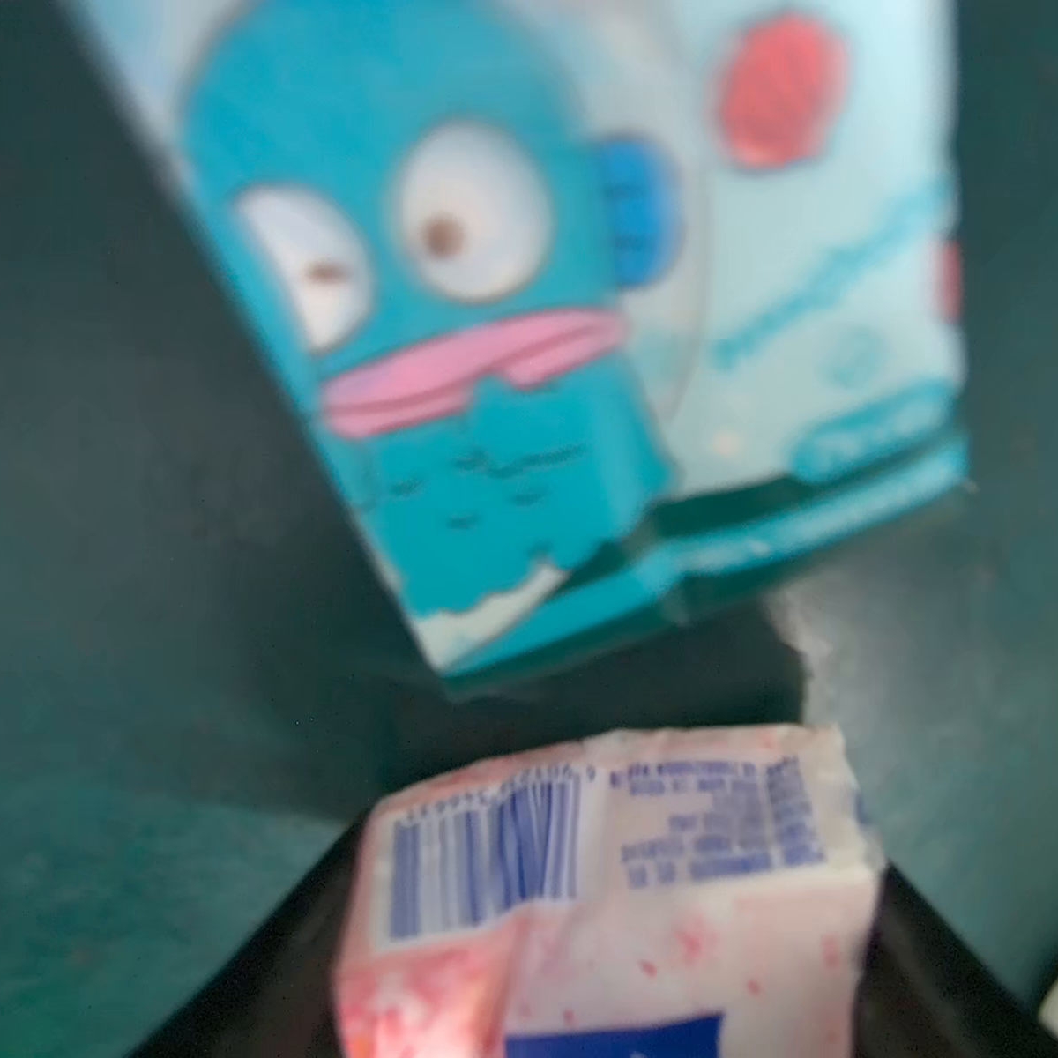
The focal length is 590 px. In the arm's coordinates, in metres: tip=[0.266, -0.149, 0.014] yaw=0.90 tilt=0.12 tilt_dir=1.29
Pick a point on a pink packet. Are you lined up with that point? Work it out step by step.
Pink packet: pixel (617, 894)
Where the gripper would land: (603, 815)
Gap right in the picture ≈ -0.001 m
Gap up in the picture ≈ 0.019 m (as if seen from straight overhead; perspective puts the point's pixel below the landing spot)
Picture right, in the arm's axes = (cos(yaw), sin(yaw)) = (cos(0.90), sin(0.90)) = (0.622, 0.783)
Picture up, in the arm's axes = (-sin(yaw), cos(yaw)) = (-0.783, 0.622)
Move = gap right × picture right + gap up × picture up = -0.001 × (0.622, 0.783) + 0.019 × (-0.783, 0.622) = (-0.015, 0.011) m
Goal = tip + move = (0.266, -0.149) + (-0.015, 0.011) = (0.251, -0.138) m
Length of the move = √((-0.015)² + 0.011²) = 0.019 m
Lined up (within 0.02 m)? 0.019 < 0.02, so yes
